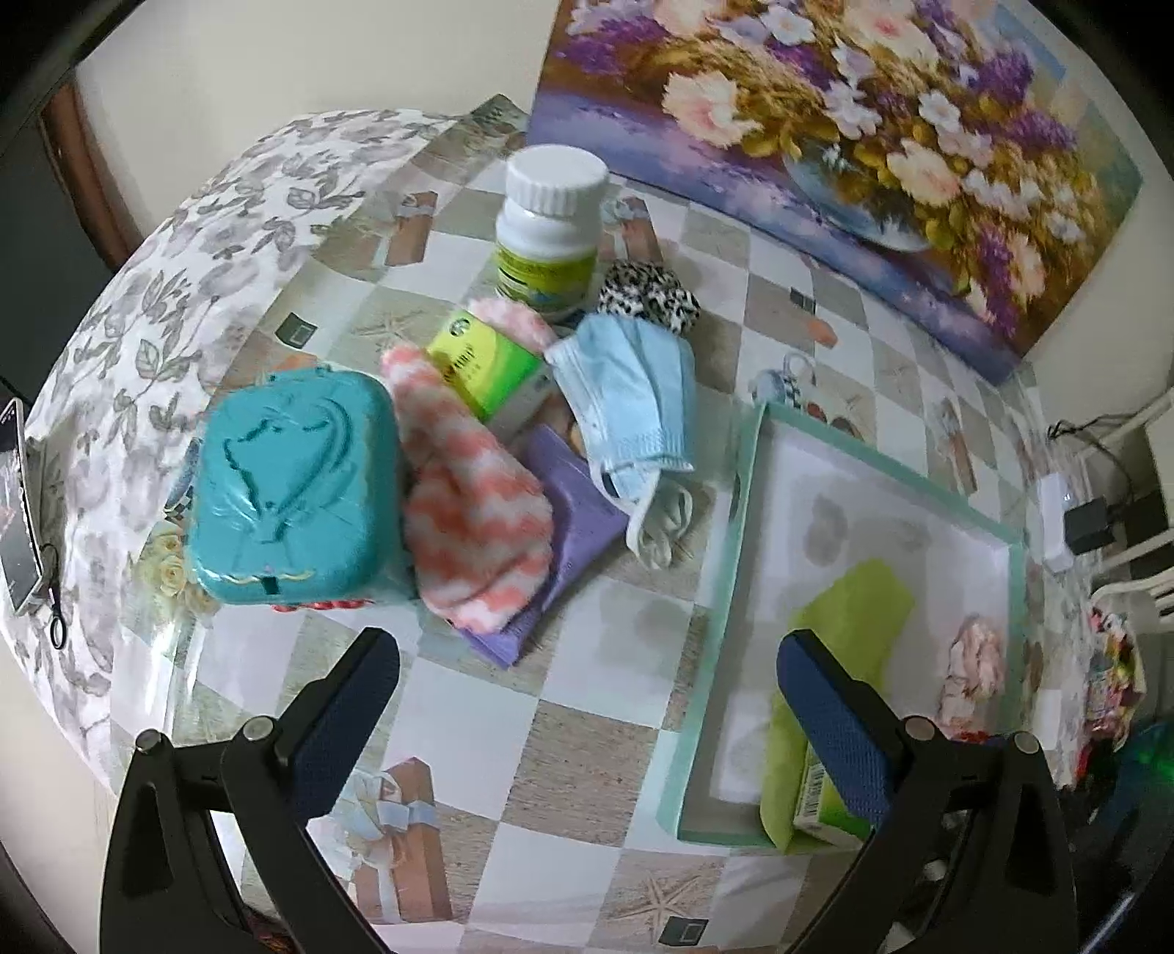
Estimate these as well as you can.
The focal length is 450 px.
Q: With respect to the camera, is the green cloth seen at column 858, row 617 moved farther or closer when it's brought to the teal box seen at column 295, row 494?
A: closer
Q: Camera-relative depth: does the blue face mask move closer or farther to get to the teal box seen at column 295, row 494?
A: closer
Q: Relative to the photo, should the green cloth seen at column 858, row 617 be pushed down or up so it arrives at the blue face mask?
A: up
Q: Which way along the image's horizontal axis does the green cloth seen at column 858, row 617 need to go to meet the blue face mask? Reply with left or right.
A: left
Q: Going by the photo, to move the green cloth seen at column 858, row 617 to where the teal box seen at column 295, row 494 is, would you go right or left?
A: left
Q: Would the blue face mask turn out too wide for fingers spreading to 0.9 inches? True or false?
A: true
